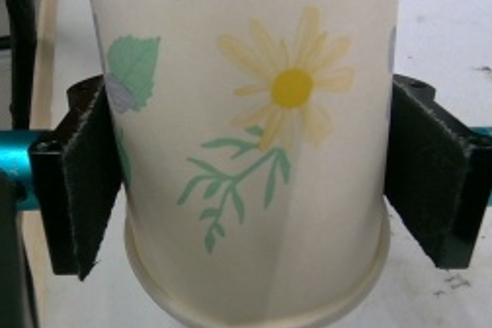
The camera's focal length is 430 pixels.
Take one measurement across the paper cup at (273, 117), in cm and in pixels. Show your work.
Real size ≈ 5.6 cm
Edge pixels: (114, 117), (387, 117)
Apparent size = 387 − 114 = 273 px
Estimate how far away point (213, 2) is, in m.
0.068
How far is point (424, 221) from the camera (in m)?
0.087
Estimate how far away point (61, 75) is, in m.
0.273
